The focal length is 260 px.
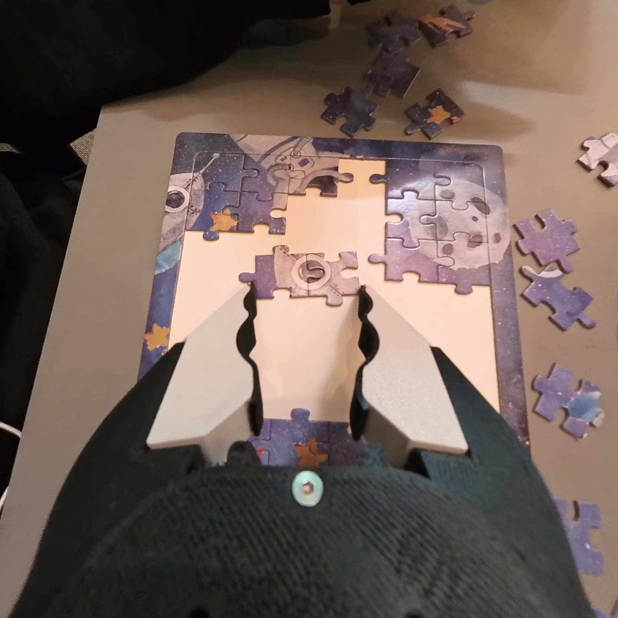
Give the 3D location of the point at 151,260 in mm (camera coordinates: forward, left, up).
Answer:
(160, 97, 30)

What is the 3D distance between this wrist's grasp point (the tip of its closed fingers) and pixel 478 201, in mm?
122

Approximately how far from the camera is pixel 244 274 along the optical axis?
0.158 m

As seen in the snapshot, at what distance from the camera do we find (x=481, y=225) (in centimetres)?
16.3

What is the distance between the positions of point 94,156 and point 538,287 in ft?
0.968

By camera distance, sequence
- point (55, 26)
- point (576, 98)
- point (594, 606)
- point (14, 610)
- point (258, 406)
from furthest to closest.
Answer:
point (576, 98)
point (55, 26)
point (594, 606)
point (258, 406)
point (14, 610)

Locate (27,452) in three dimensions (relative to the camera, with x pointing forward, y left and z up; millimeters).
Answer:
(140, 152, -77)

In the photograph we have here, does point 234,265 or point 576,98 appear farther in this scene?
point 576,98

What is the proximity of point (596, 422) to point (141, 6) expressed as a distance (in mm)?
346

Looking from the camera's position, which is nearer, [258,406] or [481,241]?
[258,406]

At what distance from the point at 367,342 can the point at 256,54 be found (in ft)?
0.731

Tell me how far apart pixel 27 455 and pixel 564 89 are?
1.334ft

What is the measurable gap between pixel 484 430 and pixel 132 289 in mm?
182

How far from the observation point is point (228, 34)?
0.174m

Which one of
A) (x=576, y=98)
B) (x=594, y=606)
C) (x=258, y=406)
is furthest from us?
(x=576, y=98)

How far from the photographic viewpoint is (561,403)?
14.3 centimetres

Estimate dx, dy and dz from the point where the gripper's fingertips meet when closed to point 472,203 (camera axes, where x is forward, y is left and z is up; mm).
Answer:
(13, -105, 53)

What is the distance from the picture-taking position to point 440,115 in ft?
0.581

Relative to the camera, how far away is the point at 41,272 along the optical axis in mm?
177

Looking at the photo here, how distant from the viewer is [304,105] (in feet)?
0.590

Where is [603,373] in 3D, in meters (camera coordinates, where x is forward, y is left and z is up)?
(0.146, -0.167, -0.036)

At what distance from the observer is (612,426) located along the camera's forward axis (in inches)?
5.55

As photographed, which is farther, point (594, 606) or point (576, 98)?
point (576, 98)

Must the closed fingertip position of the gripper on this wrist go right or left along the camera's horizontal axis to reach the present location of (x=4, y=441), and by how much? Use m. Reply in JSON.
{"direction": "left", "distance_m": 0.171}

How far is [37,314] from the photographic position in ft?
0.542

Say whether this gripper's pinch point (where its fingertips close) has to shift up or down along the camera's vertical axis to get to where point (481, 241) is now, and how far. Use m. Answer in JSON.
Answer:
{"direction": "up", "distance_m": 0.027}

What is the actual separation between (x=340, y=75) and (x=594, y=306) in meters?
0.222
